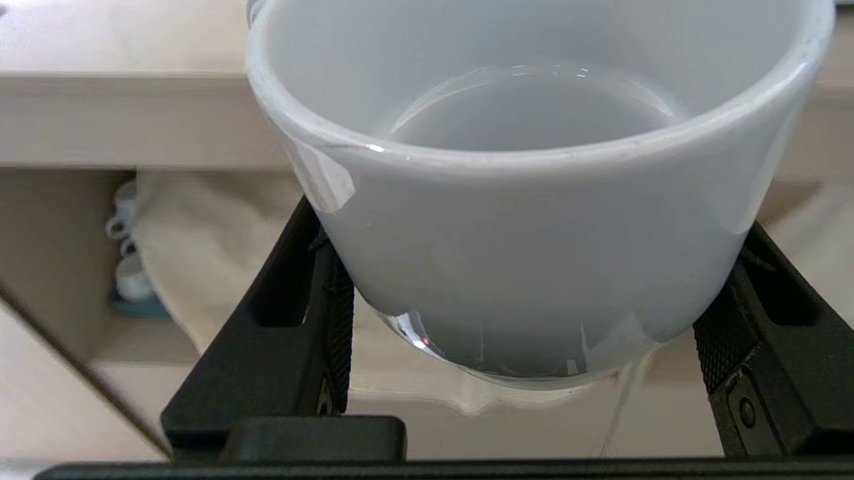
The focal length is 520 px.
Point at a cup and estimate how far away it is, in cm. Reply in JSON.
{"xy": [125, 198], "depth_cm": 80.4}
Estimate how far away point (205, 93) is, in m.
0.432
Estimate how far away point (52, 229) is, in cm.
71.9
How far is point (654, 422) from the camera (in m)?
0.814
